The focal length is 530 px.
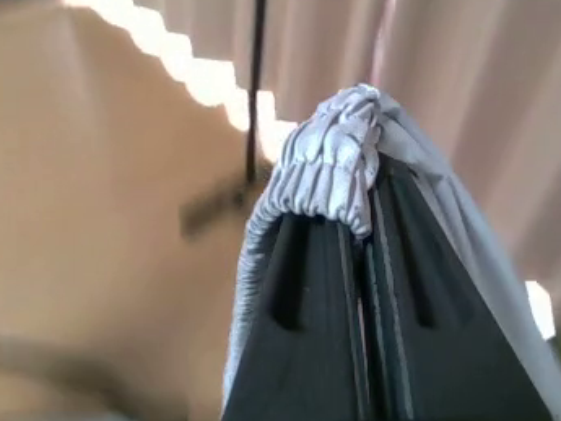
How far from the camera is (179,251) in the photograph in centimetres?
109.6

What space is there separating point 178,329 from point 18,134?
0.687m

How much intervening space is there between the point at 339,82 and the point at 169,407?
2.270 feet

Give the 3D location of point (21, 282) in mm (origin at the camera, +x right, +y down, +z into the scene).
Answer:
(-501, 138, 1058)

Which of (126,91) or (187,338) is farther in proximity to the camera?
(126,91)

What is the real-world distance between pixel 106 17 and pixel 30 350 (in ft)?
3.410

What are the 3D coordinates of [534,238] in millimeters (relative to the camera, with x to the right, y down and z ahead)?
(484, 53, 976)

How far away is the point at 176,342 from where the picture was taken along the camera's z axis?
3.198 feet

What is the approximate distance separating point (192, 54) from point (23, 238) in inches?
23.83

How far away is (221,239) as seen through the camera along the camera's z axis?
3.649 feet

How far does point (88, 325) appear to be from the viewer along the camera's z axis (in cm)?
99.9

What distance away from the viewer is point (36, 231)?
1.130 meters

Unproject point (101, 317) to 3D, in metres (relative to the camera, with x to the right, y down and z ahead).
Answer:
(-0.331, 0.199, 1.007)

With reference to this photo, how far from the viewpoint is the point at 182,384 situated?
3.051 feet

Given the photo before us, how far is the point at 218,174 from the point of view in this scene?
1221mm

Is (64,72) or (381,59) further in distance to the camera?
(64,72)

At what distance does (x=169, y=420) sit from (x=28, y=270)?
0.426 metres

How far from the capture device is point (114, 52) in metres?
1.510

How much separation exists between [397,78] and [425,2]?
0.535 ft

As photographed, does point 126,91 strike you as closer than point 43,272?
No

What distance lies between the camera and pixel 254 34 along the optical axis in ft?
3.765
